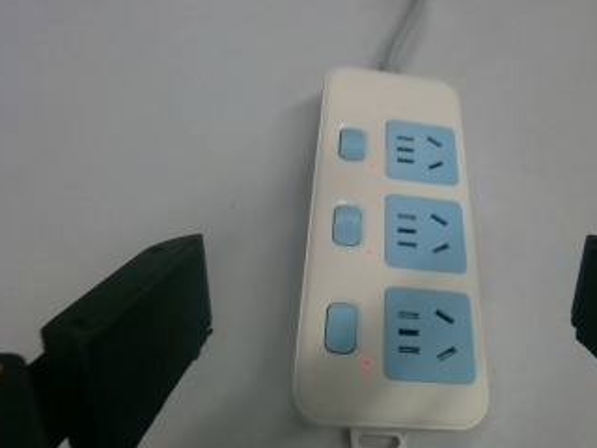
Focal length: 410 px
(1) How far do you reckon the power strip at x=390, y=364 is from the blue switch at x=342, y=312, in mm?
Solution: 26 mm
(2) gripper aperture needed for the blue switch at x=342, y=312, in mm?
Solution: 12 mm
(3) Estimate how far from the lens the power strip at x=390, y=364 is. (Unit: mm)
Solution: 146 mm
(4) what is distance of the blue switch at x=342, y=312 to the camera
(Unit: mm)
Solution: 152 mm
(5) Before I go further, how long is the blue switch at x=342, y=312, in mm?
Solution: 18 mm
